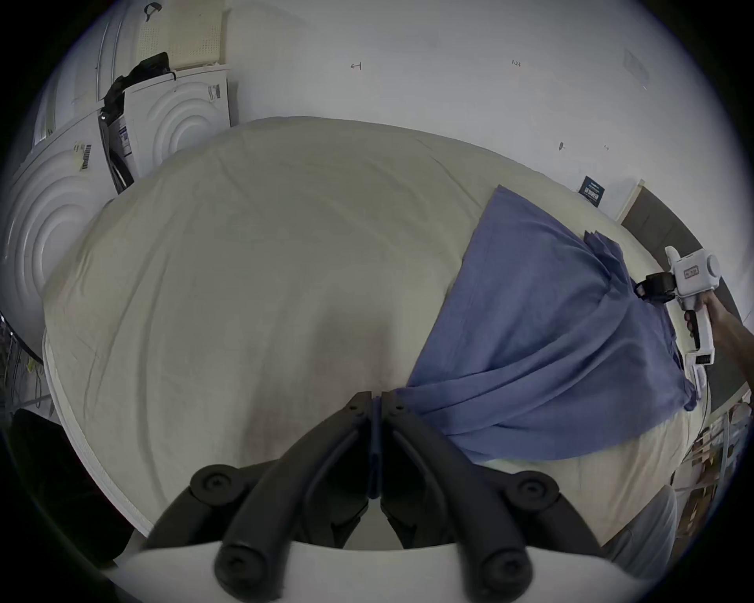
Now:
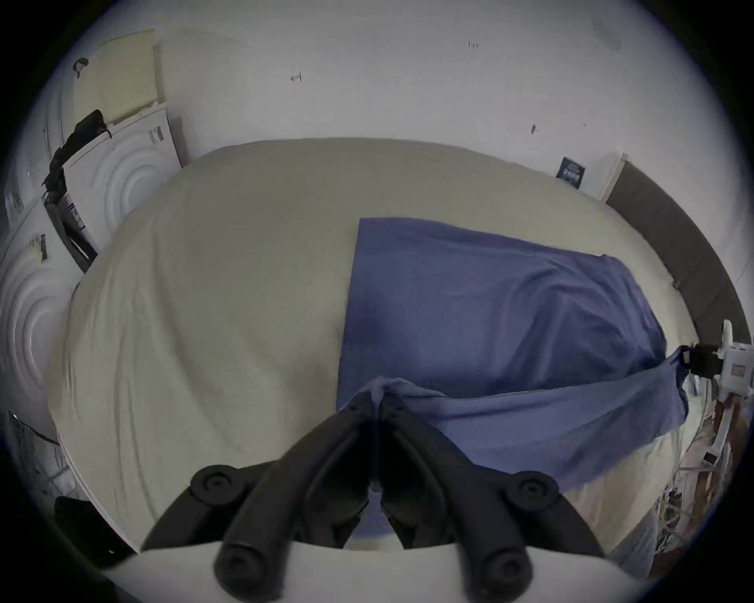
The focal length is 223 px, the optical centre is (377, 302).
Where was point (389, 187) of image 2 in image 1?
[442, 159]
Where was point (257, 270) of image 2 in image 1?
[340, 179]
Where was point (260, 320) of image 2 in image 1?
[349, 204]
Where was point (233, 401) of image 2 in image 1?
[318, 250]
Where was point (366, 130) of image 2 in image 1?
[411, 123]
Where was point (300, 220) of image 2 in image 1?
[373, 161]
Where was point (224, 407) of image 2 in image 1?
[306, 254]
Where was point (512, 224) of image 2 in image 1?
[540, 204]
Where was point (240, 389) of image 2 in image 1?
[327, 242]
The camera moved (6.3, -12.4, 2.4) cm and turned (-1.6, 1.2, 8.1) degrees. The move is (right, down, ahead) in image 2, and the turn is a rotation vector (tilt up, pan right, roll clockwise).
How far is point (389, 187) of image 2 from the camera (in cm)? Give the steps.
Match in image 1: (442, 159)
Lens distortion: too large to triangulate
Estimated depth ≈ 36.8 cm
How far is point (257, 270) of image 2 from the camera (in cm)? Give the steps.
Match in image 1: (340, 179)
Lens distortion: too large to triangulate
Estimated depth ≈ 23.4 cm
